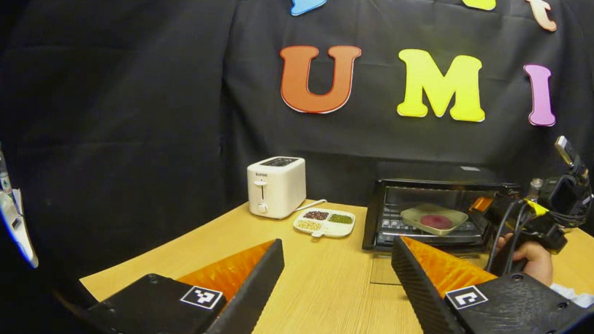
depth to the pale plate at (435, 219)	19 inches.
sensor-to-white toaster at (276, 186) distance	24 inches.
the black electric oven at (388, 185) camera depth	17 inches.
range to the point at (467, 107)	25 inches.
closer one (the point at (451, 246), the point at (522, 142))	The point at (451, 246).
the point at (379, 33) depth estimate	27 inches.
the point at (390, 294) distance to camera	12 inches.
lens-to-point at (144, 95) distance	24 inches.
